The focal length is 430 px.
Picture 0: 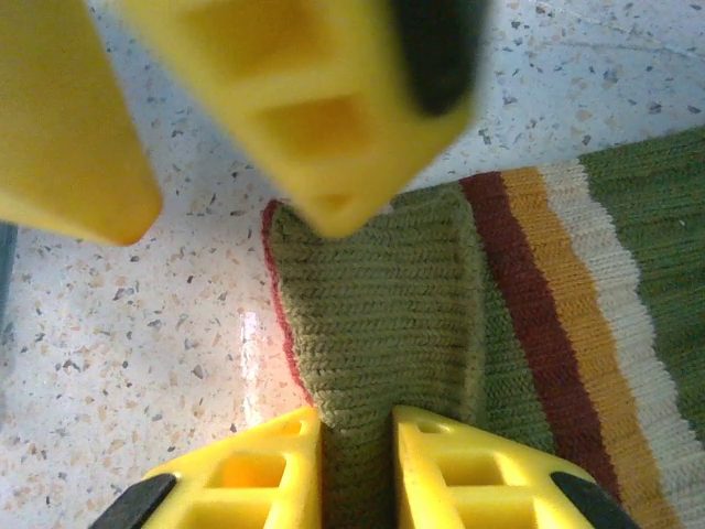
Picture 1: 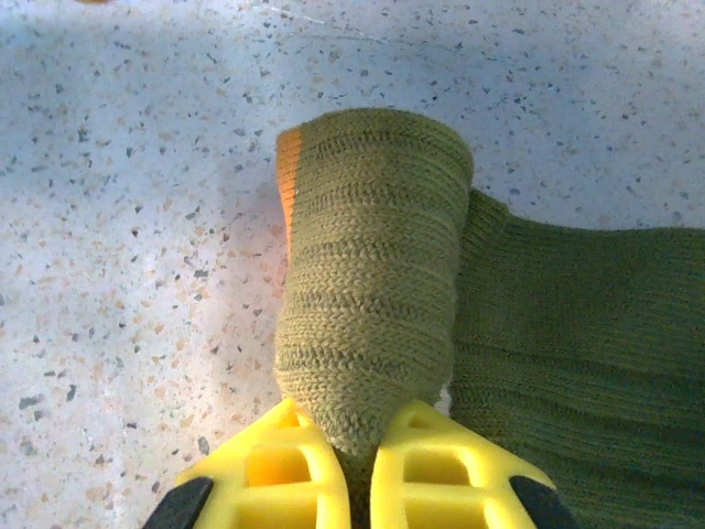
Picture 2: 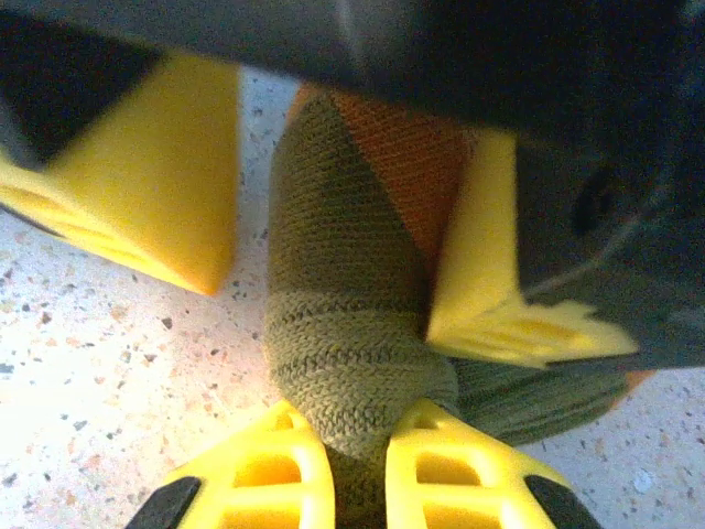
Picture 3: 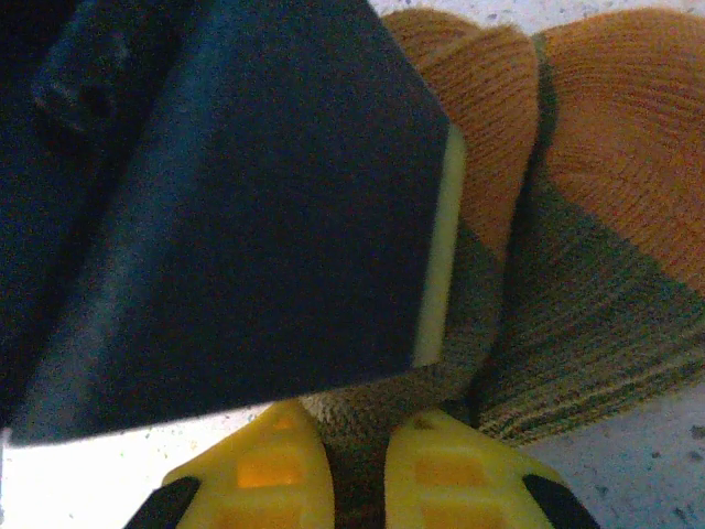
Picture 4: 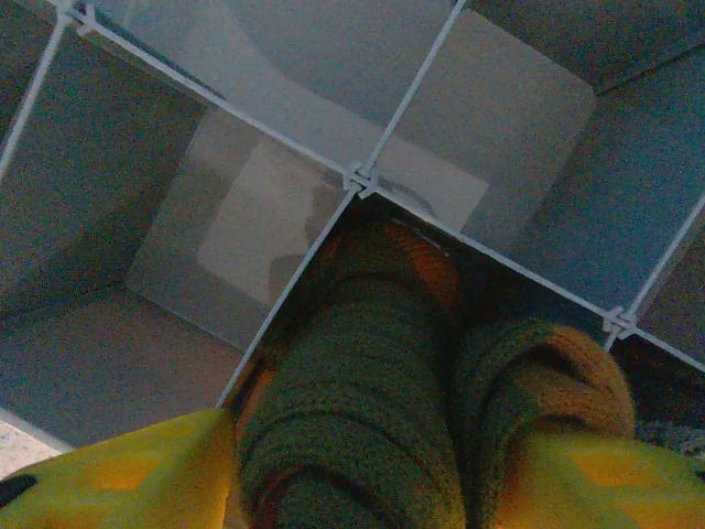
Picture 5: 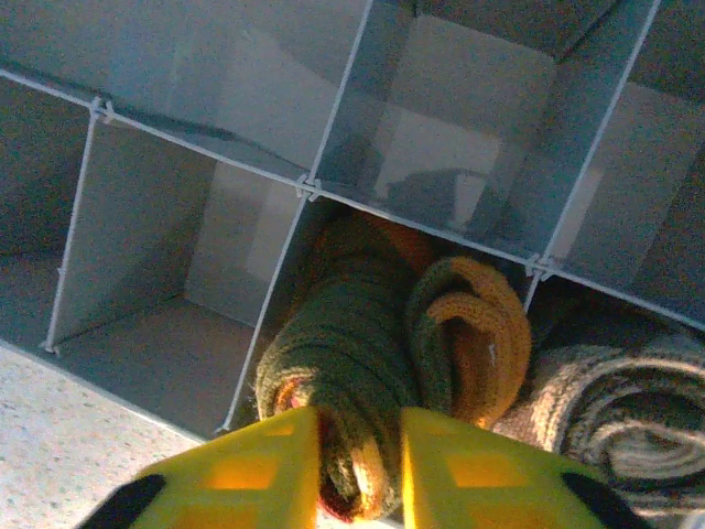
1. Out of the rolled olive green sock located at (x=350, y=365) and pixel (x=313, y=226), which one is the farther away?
pixel (x=313, y=226)
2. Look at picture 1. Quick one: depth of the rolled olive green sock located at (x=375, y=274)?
3.3 inches
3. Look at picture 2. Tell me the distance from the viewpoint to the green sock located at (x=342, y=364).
3.1 inches
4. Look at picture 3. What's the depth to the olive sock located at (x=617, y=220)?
3.4 inches
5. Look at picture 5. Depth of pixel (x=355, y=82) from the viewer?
4.9 inches
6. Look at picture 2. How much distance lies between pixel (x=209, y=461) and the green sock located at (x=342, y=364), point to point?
1.1 inches
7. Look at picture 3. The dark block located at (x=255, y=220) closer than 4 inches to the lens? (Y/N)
Y
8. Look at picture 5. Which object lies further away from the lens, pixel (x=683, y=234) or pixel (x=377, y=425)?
pixel (x=683, y=234)
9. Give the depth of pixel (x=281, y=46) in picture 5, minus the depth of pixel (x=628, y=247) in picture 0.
3.7 inches
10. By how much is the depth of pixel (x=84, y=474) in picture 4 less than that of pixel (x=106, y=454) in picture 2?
1.2 inches
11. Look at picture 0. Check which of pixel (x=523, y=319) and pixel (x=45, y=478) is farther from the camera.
pixel (x=45, y=478)
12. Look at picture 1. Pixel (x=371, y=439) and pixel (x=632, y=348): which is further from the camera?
pixel (x=632, y=348)
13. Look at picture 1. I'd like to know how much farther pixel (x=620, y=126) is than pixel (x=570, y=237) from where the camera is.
0.9 inches
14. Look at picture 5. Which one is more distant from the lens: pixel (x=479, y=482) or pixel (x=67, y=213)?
pixel (x=67, y=213)
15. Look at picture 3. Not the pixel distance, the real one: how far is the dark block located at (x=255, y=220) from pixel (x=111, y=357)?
0.7 inches
